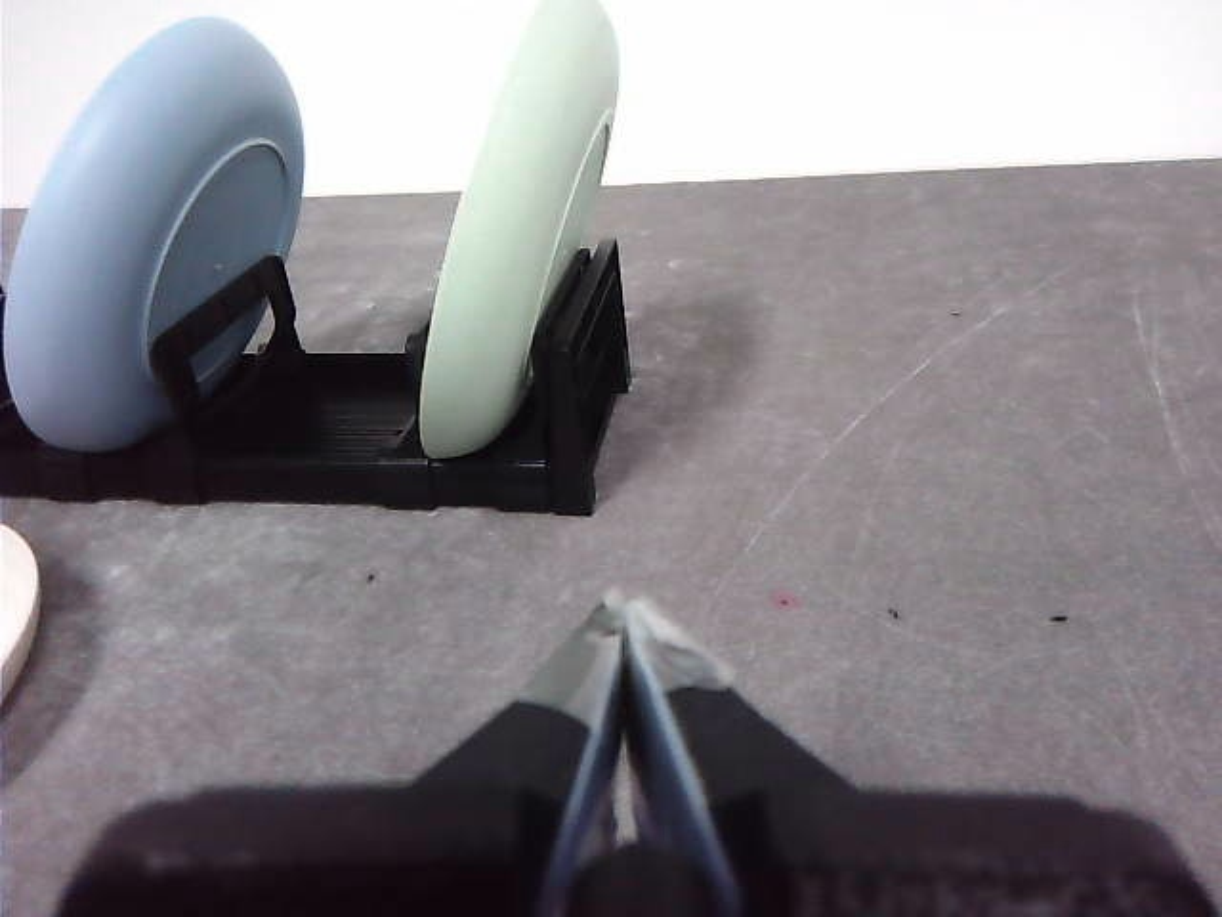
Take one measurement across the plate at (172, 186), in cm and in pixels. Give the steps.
Actual span ≈ 17.9 cm
Edges: (19, 414), (271, 58)
Span in the image = √((271 − 19)² + (414 − 58)²) = 436 px
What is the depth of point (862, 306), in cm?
51.0
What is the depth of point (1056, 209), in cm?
61.3
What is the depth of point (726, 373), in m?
0.46
